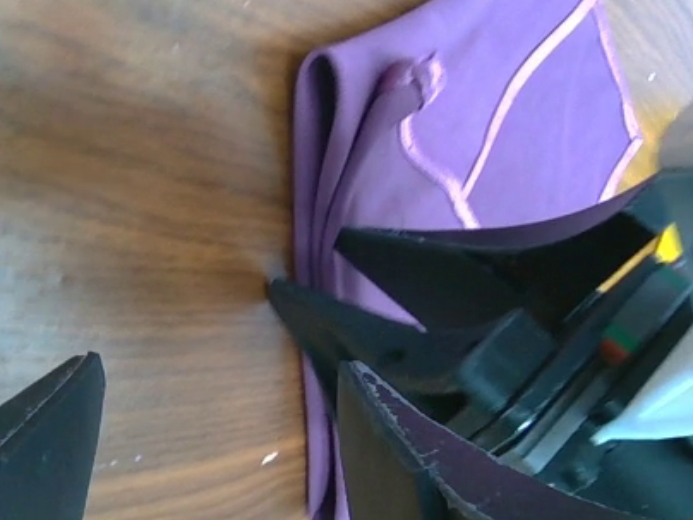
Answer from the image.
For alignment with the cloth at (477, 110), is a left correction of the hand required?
No
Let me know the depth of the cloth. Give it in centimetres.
Around 31.3 cm
